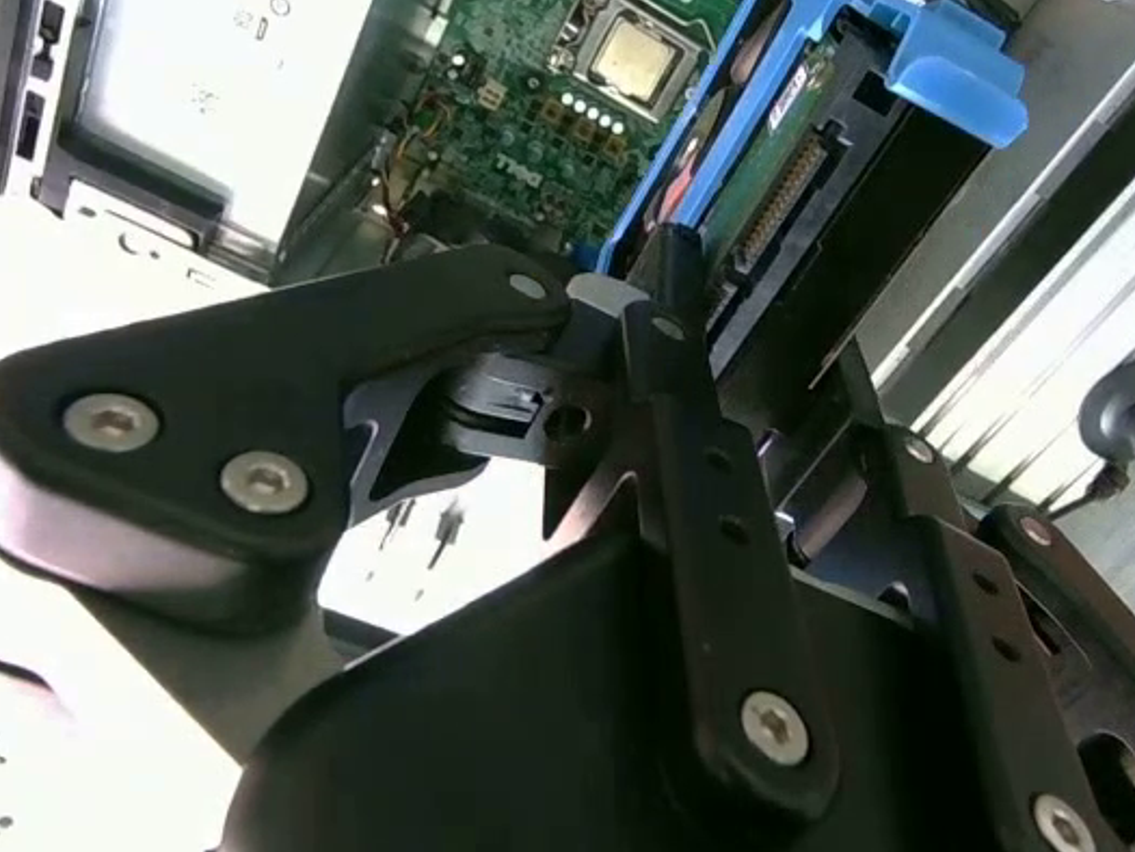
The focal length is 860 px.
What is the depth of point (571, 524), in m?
0.106
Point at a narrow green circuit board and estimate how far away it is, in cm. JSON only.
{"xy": [545, 154], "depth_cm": 45.5}
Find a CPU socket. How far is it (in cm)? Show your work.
Location: (623, 46)
Edge pixels: (602, 91), (653, 5)
Size in pixels = sqrt((653 - 602)^2 + (91 - 5)^2) = 100 px
True size: about 4.8 cm
Distance = focal length * true size / size in pixels = 860 * 4.8 / 100 = 41.3 cm
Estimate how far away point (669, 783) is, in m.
0.065
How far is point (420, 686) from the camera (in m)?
0.064
